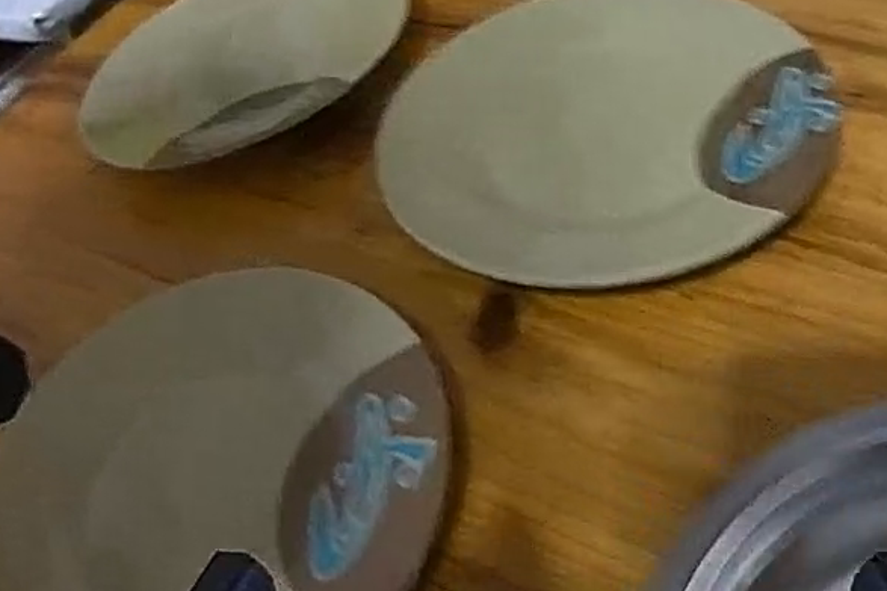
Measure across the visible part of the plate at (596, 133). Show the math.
Actual size ≈ 14.8 cm
Opposite edges: (379, 182), (832, 91)
Apparent size = √((832 − 379)² + (182 − 91)²) = 462 px
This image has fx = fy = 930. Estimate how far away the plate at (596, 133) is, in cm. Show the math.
Depth = focal length × actual size ÷ apparent size = 930 × 14.8 ÷ 462 = 29.8 cm
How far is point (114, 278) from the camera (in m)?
0.314
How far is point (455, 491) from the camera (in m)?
0.236
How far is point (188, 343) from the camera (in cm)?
27.4
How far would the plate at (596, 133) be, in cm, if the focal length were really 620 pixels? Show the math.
Depth = focal length × actual size ÷ apparent size = 620 × 14.8 ÷ 462 = 19.9 cm
